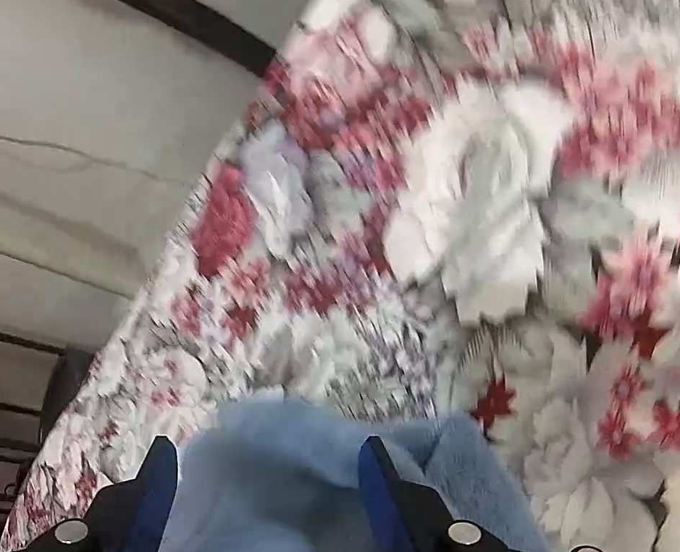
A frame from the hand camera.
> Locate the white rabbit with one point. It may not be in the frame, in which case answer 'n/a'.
n/a
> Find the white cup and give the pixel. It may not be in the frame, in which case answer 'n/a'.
n/a
